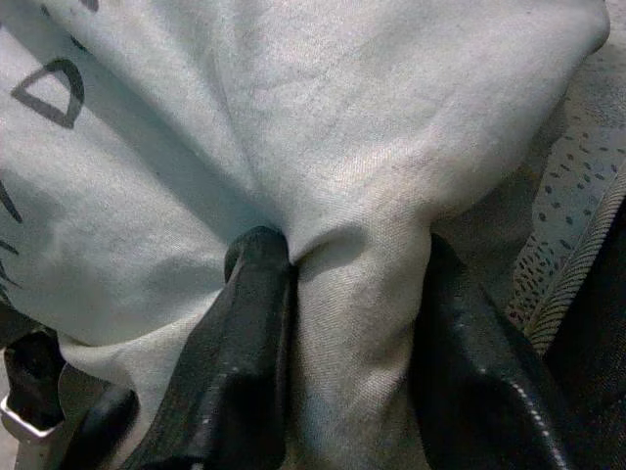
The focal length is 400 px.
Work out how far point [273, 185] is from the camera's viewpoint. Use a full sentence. Along the camera's viewing axis, point [273, 185] is 0.078m out.
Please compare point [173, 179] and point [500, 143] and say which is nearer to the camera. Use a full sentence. Between point [173, 179] and point [500, 143], the lens is nearest to point [500, 143].
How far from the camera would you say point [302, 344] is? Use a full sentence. Point [302, 344] lies at roughly 0.068m from the camera.
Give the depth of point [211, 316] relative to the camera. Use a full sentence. Point [211, 316] lies at roughly 0.066m from the camera.
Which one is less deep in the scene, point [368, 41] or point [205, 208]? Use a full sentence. Between point [368, 41] and point [205, 208], the one that comes first in depth is point [368, 41].
